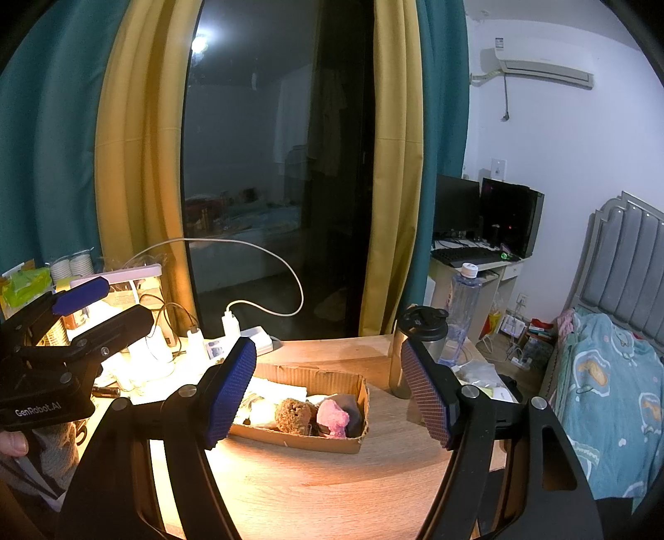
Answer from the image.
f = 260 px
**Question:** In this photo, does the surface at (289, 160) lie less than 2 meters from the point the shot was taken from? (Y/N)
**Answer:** Y

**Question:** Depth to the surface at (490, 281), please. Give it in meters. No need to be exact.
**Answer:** 1.29 meters, roughly.

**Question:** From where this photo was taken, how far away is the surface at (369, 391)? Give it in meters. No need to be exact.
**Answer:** That's 0.44 meters.

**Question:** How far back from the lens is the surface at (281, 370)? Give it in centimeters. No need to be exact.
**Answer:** 41 centimeters or so.

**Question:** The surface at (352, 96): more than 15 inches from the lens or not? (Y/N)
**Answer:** Y

